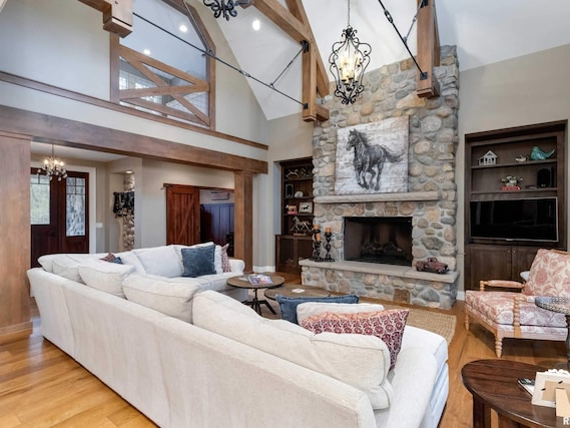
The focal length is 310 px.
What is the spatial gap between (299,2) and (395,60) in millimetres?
1832

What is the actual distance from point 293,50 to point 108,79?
3.19 meters

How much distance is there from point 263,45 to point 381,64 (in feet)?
7.32

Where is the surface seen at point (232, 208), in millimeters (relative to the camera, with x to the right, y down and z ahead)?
(-1593, -154, 9352)

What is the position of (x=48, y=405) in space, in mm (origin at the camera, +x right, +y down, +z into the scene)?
(-1660, 1342, 2118)

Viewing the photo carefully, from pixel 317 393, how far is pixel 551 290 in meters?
3.15

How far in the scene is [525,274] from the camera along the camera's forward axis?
3727 millimetres

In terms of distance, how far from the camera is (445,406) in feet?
7.14

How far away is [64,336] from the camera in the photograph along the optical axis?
109 inches

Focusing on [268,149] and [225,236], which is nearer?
[268,149]

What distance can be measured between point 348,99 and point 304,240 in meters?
3.34

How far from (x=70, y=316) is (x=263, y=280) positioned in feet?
6.52

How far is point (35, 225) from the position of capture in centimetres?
616

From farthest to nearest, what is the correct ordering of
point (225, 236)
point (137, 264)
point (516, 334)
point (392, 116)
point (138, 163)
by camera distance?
point (225, 236) → point (138, 163) → point (392, 116) → point (137, 264) → point (516, 334)

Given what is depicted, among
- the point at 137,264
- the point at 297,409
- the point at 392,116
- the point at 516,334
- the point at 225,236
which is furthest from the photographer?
the point at 225,236

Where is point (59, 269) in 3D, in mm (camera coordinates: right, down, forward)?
(-2165, 528, 2899)

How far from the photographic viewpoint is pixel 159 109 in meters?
4.98

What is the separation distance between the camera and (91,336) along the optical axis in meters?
2.34

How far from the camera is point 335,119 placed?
18.8ft

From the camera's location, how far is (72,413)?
2.03m

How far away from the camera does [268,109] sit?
685 centimetres

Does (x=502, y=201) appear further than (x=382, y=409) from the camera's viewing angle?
Yes

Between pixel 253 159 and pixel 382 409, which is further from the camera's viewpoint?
pixel 253 159
